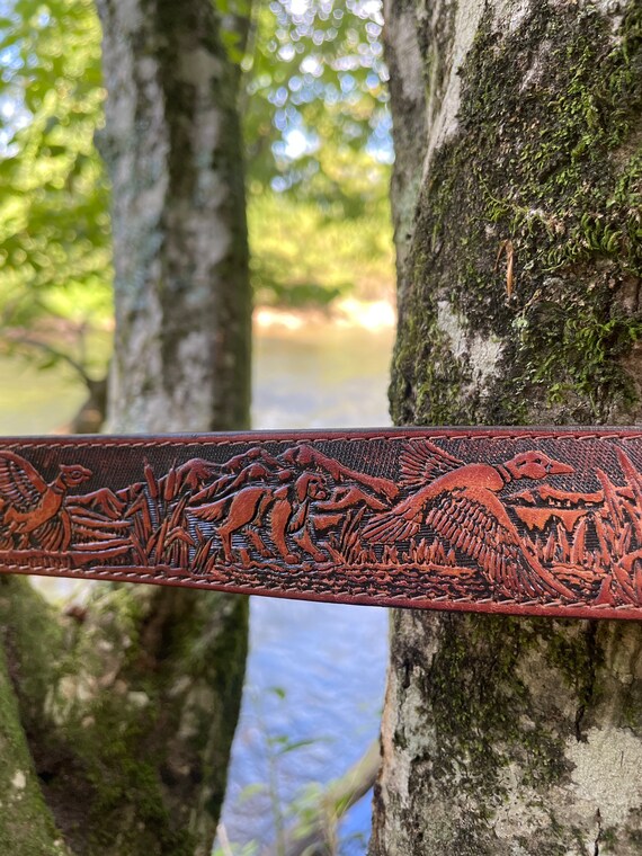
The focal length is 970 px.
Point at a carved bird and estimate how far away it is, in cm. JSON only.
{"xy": [470, 514], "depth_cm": 21.5}
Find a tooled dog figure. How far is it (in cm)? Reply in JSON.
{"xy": [269, 515], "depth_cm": 23.3}
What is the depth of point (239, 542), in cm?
23.4
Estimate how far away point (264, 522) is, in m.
0.233
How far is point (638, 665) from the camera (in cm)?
20.8
